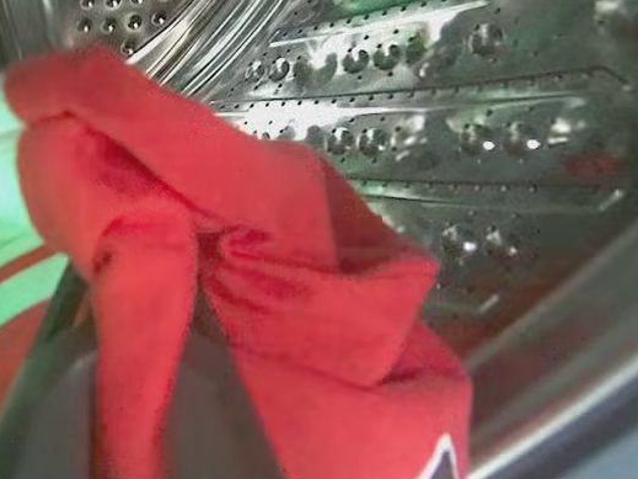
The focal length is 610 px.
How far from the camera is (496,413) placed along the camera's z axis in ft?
0.64

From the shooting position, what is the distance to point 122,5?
0.35 m

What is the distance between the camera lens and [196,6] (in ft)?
1.24

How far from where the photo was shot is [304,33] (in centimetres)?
36.3

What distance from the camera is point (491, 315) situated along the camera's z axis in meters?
0.22
